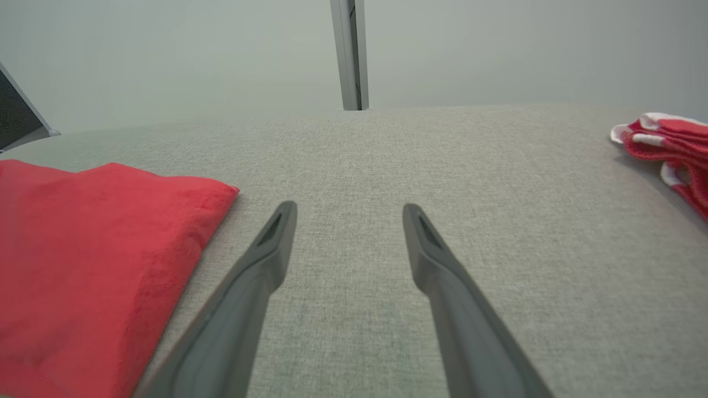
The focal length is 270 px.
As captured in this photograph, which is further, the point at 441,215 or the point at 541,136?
the point at 541,136

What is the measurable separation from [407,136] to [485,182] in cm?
10.3

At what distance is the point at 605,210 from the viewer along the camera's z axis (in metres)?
0.185

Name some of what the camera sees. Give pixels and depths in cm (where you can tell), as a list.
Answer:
- garment [83, 260]: 14.7 cm
- cloth [669, 144]

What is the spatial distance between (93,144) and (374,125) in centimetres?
41.6

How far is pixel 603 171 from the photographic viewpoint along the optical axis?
0.218 meters

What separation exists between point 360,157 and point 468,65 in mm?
464

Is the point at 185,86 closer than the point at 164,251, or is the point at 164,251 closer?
the point at 164,251

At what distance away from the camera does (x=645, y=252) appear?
157 mm

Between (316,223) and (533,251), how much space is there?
141 millimetres

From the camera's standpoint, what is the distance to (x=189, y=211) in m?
0.177

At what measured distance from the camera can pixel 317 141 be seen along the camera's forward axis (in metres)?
0.299

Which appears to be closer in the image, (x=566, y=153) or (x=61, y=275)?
(x=61, y=275)

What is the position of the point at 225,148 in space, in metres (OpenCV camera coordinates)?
(-0.146, -0.055, 0.309)

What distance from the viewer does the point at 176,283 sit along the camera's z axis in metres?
0.154

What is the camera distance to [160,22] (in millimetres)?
600

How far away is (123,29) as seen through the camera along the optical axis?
0.617 meters

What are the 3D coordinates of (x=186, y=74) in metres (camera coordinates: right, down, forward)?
(-0.420, -0.305, 0.670)
